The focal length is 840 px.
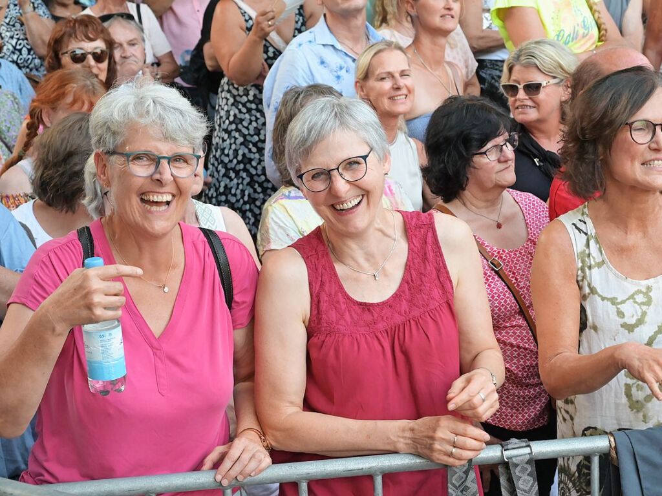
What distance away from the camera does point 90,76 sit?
14.8ft

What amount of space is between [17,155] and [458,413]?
9.45 ft

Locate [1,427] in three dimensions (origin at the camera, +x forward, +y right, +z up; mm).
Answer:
(2293, -897, -490)

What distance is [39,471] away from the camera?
241cm

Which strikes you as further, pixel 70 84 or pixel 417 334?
pixel 70 84

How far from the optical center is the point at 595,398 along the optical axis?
8.96 ft

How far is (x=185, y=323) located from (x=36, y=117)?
2.33 metres

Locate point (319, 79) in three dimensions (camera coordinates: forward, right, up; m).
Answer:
(4.71, -0.06, 0.94)

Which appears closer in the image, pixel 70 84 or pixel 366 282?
pixel 366 282

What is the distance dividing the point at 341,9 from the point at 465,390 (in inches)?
121

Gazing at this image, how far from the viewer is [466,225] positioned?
2.69 meters

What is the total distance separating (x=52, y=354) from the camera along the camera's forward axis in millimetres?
2191

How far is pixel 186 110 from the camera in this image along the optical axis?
2.49 meters

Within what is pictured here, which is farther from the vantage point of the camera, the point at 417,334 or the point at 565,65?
the point at 565,65

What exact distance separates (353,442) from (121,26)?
4024 mm

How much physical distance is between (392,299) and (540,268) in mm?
562

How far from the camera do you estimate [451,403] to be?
229 centimetres

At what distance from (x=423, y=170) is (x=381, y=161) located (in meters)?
1.37

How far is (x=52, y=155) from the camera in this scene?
135 inches

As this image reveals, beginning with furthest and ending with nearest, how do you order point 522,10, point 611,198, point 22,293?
point 522,10
point 611,198
point 22,293

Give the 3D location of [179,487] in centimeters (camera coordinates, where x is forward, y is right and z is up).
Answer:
(225, -41, -64)

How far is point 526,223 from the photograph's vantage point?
3.72 metres

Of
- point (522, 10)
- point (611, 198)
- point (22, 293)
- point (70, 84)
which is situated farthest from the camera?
point (522, 10)
